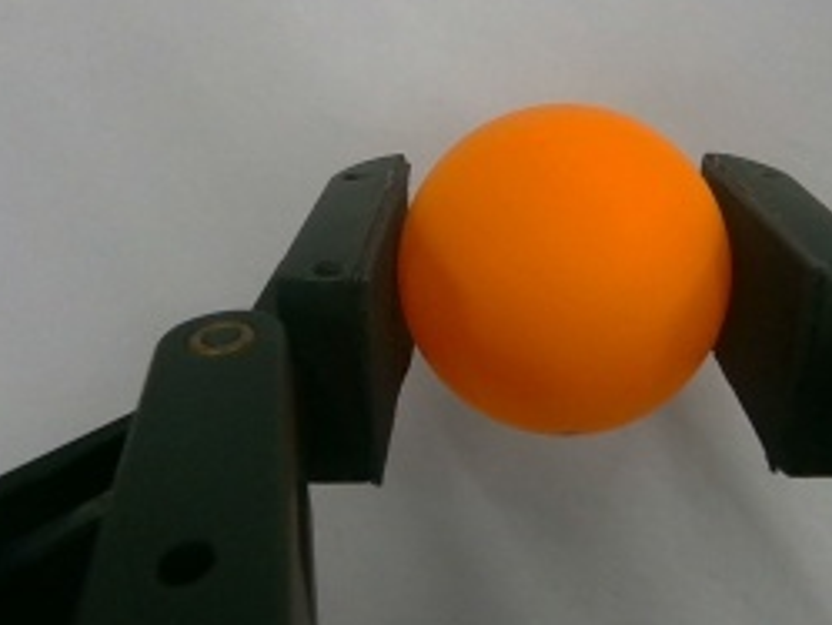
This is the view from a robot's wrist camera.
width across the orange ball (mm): 42
